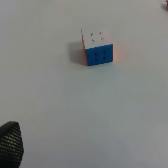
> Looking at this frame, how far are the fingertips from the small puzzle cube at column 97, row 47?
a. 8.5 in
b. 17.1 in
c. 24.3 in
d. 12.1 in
d
